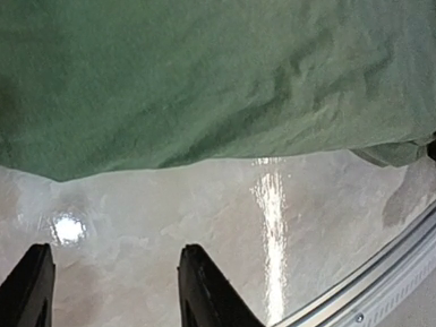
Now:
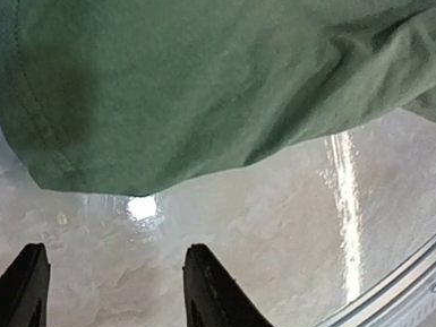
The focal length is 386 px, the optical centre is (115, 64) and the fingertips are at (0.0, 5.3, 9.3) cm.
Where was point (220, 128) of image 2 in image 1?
[146, 131]
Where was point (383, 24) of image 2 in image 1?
[320, 63]
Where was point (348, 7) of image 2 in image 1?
[289, 41]
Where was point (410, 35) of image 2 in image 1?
[345, 78]
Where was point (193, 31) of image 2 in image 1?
[143, 34]
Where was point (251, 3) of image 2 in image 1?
[203, 22]
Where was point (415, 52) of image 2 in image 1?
[349, 95]
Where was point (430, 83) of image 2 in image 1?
[363, 125]
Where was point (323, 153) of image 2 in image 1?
[256, 172]
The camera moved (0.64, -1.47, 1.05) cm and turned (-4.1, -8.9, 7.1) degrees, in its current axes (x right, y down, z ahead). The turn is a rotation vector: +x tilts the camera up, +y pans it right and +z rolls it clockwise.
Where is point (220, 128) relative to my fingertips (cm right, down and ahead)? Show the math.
In image 1: (146, 131)
Lens distortion: small
With the camera's turn undone = (146, 131) rotated by (4.1, 8.9, -7.1) degrees = (213, 96)
Shift in y = 96 − 128 = -32 px
Pixels from centre = 96 − 64 = 32 px
Depth = (focal length × move down − pixels from centre × move ahead) / shift = (386 × (-1.47) − 32 × 1.05) / (-32) = (-567.42 − 33.6) / (-32) = -601.02 / (-32) = 18.8 cm
Right of the camera ≈ 5.3 cm
Down from the camera ≈ 3.3 cm
Offset = (right, down, depth) − fingertips = (5.3, 3.3, 18.8) − (0.0, 5.3, 9.3) = (5.3, -2.0, 9.5) cm
Between the fingers? no
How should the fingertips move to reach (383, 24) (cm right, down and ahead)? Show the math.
In image 1: (320, 63)
Lens distortion: too large to triangulate
Estimated depth ≈ 20.1 cm
Right of the camera ≈ 16.8 cm
Down from the camera ≈ -2.5 cm
Offset = (right, down, depth) − fingertips = (16.8, -2.5, 20.1) − (0.0, 5.3, 9.3) = (16.8, -7.8, 10.8) cm
Between the fingers? no
